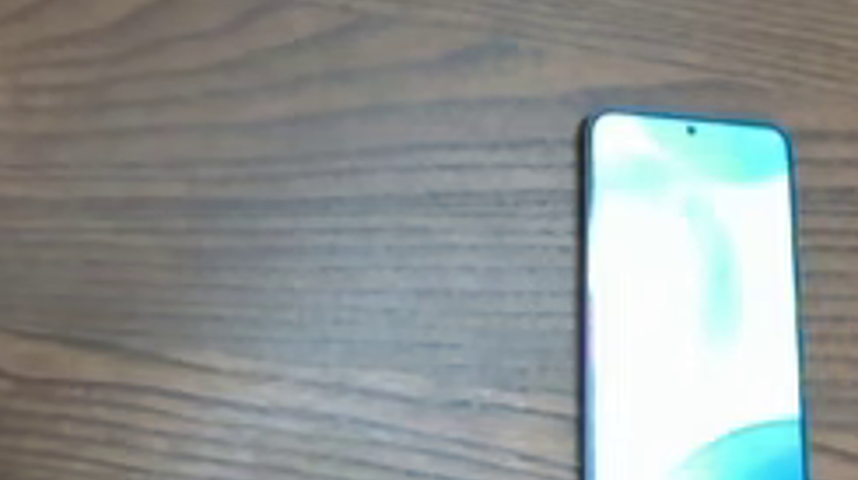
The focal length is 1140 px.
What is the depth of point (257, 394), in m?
0.353
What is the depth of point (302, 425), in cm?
35.3
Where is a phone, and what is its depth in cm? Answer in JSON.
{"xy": [698, 422], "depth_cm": 36.7}
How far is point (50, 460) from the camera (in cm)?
33.7
